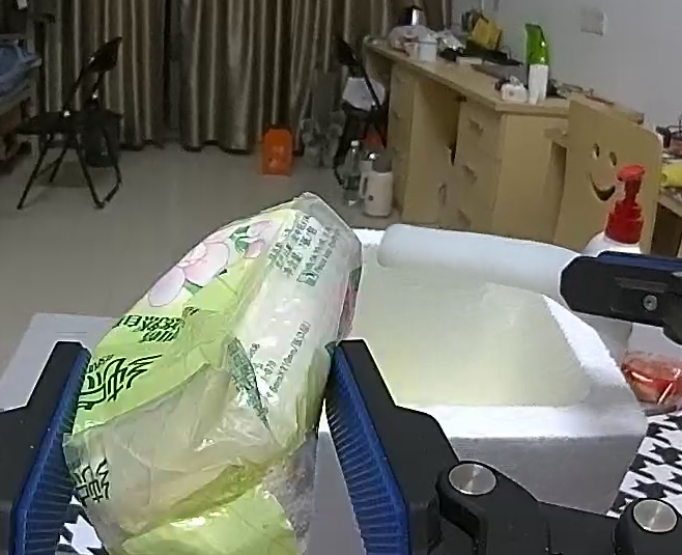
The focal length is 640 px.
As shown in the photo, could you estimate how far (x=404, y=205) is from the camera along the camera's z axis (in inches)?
113.35

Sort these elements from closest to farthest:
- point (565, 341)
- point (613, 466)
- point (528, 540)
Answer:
point (528, 540)
point (613, 466)
point (565, 341)

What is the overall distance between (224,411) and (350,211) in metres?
2.917

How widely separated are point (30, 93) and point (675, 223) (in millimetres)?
3499

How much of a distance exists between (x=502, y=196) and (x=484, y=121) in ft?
0.816

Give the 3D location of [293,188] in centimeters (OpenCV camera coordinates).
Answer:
(-24.0, -45.5, 324.9)

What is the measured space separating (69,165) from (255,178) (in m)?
1.049

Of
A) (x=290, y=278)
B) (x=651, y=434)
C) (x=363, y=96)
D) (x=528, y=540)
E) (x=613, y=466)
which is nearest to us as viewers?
(x=528, y=540)

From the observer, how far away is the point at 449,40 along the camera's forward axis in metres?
2.870

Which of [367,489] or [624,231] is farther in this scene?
[624,231]

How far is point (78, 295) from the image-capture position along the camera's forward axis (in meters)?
2.045

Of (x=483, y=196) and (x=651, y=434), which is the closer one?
(x=651, y=434)

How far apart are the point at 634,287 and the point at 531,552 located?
0.450ft

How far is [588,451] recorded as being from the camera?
8.45 inches

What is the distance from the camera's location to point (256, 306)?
0.350ft

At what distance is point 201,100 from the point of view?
364.9cm

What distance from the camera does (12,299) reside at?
1.943 m

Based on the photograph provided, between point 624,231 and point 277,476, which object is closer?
point 277,476

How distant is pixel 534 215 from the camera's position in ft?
6.450

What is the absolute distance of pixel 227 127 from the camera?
3.728 metres

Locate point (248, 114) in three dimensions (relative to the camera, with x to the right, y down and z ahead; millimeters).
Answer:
(-542, -966, 3688)

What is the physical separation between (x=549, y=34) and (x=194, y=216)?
1.768m

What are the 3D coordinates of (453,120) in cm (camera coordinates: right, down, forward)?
(49.0, -64.4, 262.9)
